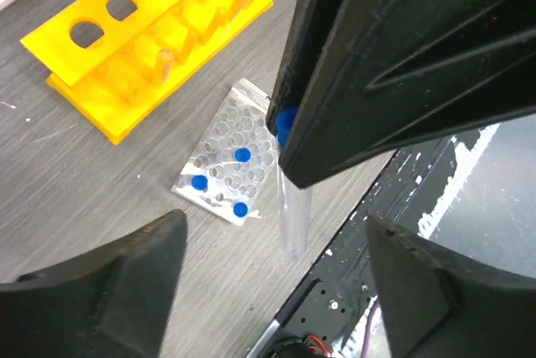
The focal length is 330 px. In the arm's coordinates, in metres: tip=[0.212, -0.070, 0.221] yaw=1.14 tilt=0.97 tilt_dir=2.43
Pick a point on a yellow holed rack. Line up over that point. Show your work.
Yellow holed rack: at (116, 76)
Where the gripper would land: (201, 202)
Offset right in the image ≈ -0.081 m
Offset up in the image ≈ 0.116 m
Image right, in the arm's axes = (cos(yaw), sin(yaw)) = (cos(1.14), sin(1.14)) = (0.418, 0.909)
Image up, in the arm's axes = (-sin(yaw), cos(yaw)) = (-0.909, 0.418)
Move = offset right × image right + offset up × image up = -0.081 × (0.418, 0.909) + 0.116 × (-0.909, 0.418) = (-0.139, -0.025) m
Goal = tip + move = (0.212, -0.070) + (-0.139, -0.025) = (0.073, -0.095) m
Distance to move = √((-0.139)² + (-0.025)²) = 0.141 m
Lined up before the move (within 0.02 m)? 0.141 ≥ 0.02, so no
